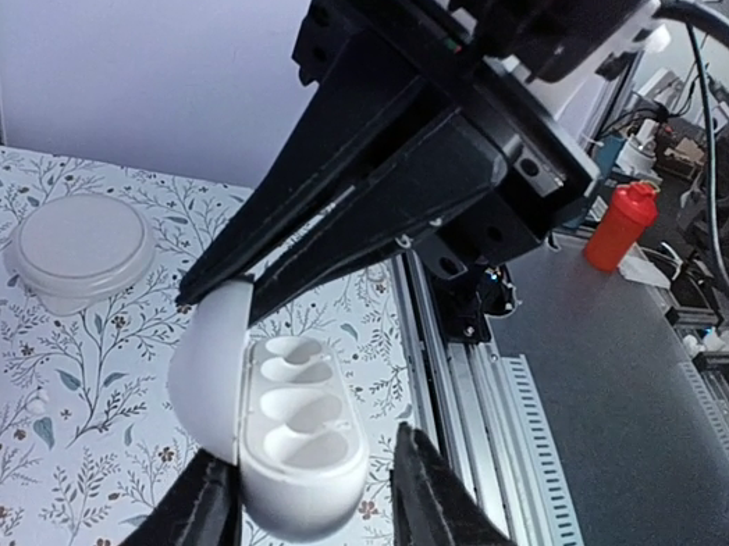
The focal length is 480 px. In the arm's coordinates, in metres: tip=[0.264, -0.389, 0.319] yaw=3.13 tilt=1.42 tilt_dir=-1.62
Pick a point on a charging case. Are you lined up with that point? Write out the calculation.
Charging case: pixel (266, 406)
Going straight down, the gripper lands at: (317, 448)
Error right in the image ≈ -0.013 m
Error up in the image ≈ 0.004 m
Image right, in the arm's axes = (cos(yaw), sin(yaw)) = (cos(3.13), sin(3.13)) = (-1.000, 0.012)
Image up, in the arm's axes = (-sin(yaw), cos(yaw)) = (-0.012, -1.000)
Move = error right × image right + error up × image up = -0.013 × (-1.000, 0.012) + 0.004 × (-0.012, -1.000) = (0.013, -0.004) m
New position = tip + move = (0.264, -0.389) + (0.013, -0.004) = (0.277, -0.393) m
Length of the move = √(0.013² + (-0.004)²) = 0.014 m
Lined up (within 0.02 m)? 0.014 < 0.02, so yes
